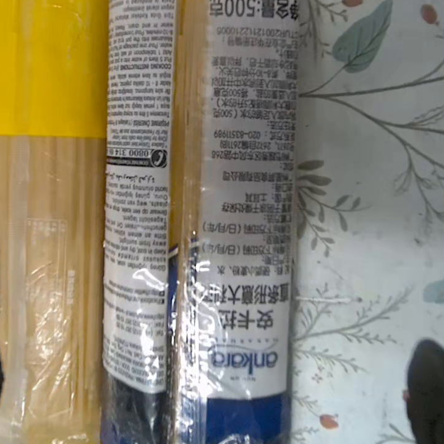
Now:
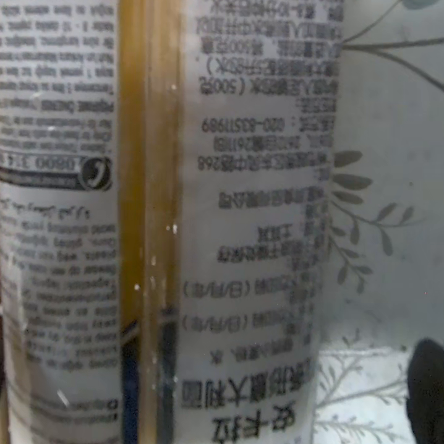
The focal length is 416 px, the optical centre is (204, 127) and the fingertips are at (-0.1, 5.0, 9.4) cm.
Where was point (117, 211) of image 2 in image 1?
[169, 180]
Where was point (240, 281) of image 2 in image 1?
[235, 224]
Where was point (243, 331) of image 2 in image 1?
[237, 256]
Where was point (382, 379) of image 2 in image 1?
[345, 322]
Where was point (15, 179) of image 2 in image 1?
[118, 162]
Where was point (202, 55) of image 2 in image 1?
[214, 97]
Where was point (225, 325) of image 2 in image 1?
[226, 250]
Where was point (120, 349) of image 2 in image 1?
[167, 260]
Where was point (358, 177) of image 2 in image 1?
[322, 177]
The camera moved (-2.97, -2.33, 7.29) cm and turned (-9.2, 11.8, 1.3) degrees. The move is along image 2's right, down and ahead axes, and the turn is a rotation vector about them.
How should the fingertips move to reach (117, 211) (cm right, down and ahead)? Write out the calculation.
Same point in image 1: (169, 180)
Lens distortion: small
With the camera's turn undone = (169, 180) rotated by (9.2, -11.8, -1.3) degrees = (81, 115)
Shift in y = 115 - 211 = -96 px
Pixels from centre = 115 - 127 = -12 px
Depth = (focal length × move down - pixels from centre × move ahead) / shift = (416 × (-2.33) - (-12) × 7.29) / (-96) = (-969.28 - (-87.48)) / (-96) = -881.8 / (-96) = 9.2 cm
Right of the camera ≈ -1.9 cm
Down from the camera ≈ 1.7 cm
Offset = (right, down, depth) - fingertips = (-1.9, 1.7, 9.2) - (-0.1, 5.0, 9.4) = (-1.8, -3.3, -0.2) cm
Between the fingers? no
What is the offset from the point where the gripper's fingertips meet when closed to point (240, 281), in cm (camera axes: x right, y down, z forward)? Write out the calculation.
Same point in image 1: (235, 224)
Lens distortion: small
With the camera's turn undone = (235, 224) rotated by (9.2, -11.8, -1.3) degrees = (150, 156)
Shift in y = 156 - 281 = -125 px
Pixels from centre = 156 - 127 = 29 px
Depth = (focal length × move down - pixels from centre × move ahead) / shift = (416 × (-2.33) - 29 × 7.29) / (-125) = (-969.28 - 211.41) / (-125) = -1180.69 / (-125) = 9.4 cm
Right of the camera ≈ 0.8 cm
Down from the camera ≈ 3.3 cm
Offset = (right, down, depth) - fingertips = (0.8, 3.3, 9.4) - (-0.1, 5.0, 9.4) = (0.9, -1.7, 0.0) cm
Between the fingers? maybe
